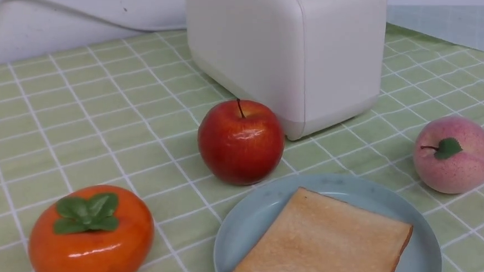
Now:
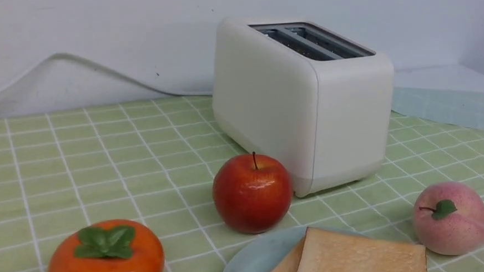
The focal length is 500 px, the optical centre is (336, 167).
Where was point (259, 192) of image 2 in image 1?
[248, 143]
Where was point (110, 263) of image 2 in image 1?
[95, 236]
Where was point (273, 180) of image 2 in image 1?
[262, 128]
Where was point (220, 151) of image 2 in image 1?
[202, 94]
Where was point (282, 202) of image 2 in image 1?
[274, 151]
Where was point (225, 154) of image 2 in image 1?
[207, 97]
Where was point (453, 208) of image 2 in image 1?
[458, 148]
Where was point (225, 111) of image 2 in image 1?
[203, 50]
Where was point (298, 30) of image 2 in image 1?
out of view
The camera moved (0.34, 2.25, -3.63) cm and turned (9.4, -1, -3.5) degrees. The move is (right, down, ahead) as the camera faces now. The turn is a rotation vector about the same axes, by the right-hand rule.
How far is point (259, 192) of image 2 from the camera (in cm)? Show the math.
In image 1: (248, 143)
Lens distortion: small
Without the rotation = (248, 143) rotated by (-9.4, 1, 3.5) degrees = (256, 220)
Parallax in y = 220 - 192 = 28 px
Pixels from centre = 220 - 167 = 53 px
Depth = (focal length * move down - pixels from centre * move ahead) / parallax = (500 * 2.25 - 53 * (-3.63)) / 28 = (1125 - (-192.39)) / 28 = 1317.39 / 28 = 47.0 cm
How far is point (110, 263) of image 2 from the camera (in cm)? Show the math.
In image 1: (95, 236)
Lens distortion: small
Without the rotation = (95, 236) rotated by (-9.4, 1, 3.5) degrees = (91, 306)
Parallax in y = 306 - 263 = 43 px
Pixels from centre = 306 - 167 = 139 px
Depth = (focal length * move down - pixels from centre * move ahead) / parallax = (500 * 2.25 - 139 * (-3.63)) / 43 = (1125 - (-504.57)) / 43 = 1629.57 / 43 = 37.9 cm
